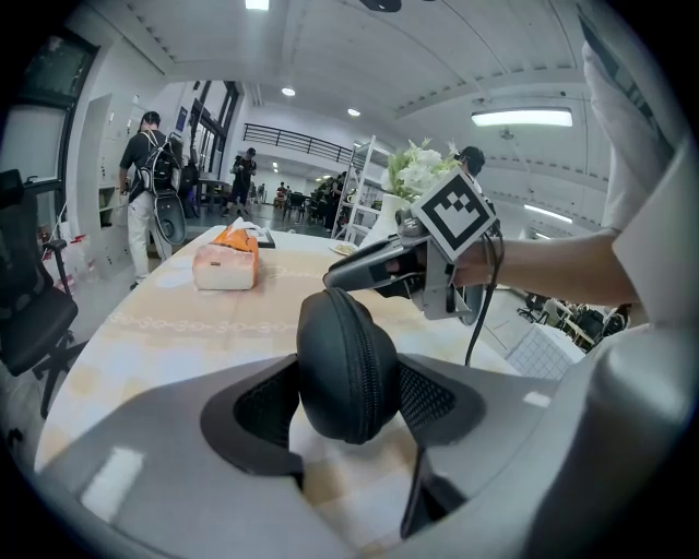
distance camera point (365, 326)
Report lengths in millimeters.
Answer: 98mm
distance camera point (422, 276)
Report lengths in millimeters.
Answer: 172mm
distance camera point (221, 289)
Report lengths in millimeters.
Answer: 222mm
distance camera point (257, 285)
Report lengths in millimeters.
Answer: 265mm
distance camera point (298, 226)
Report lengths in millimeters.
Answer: 3702mm
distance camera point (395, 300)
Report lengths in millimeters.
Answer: 348mm
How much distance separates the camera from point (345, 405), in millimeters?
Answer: 77mm
